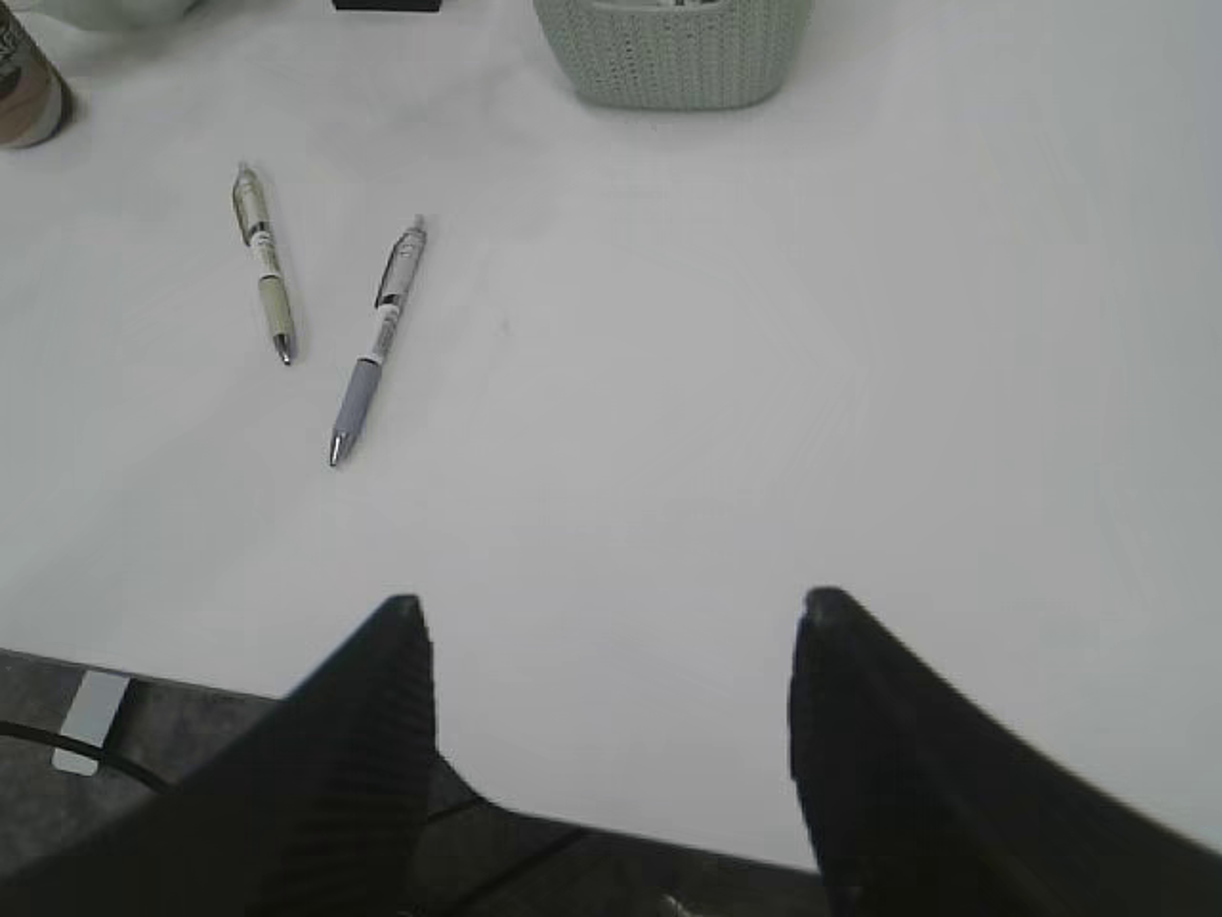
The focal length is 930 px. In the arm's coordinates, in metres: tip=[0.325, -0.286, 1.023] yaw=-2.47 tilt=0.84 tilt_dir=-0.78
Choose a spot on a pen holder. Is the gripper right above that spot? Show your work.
Pen holder: pixel (652, 52)
Spot straight below the gripper: (684, 756)
Gap right in the image ~ -0.002 m
Gap up in the image ~ 0.337 m
Image right, in the arm's axes = (cos(yaw), sin(yaw)) = (cos(-2.47), sin(-2.47)) = (-0.783, -0.622)
Image up, in the arm's axes = (-sin(yaw), cos(yaw)) = (0.622, -0.783)
Move = gap right * image right + gap up * image up = -0.002 * (-0.783, -0.622) + 0.337 * (0.622, -0.783) = (0.211, -0.263) m
New position = tip + move = (0.325, -0.286) + (0.211, -0.263) = (0.536, -0.549) m
Distance to move = sqrt(0.211**2 + (-0.263)**2) = 0.337 m
Lined up (within 0.02 m)? 0.337 >= 0.02, so no
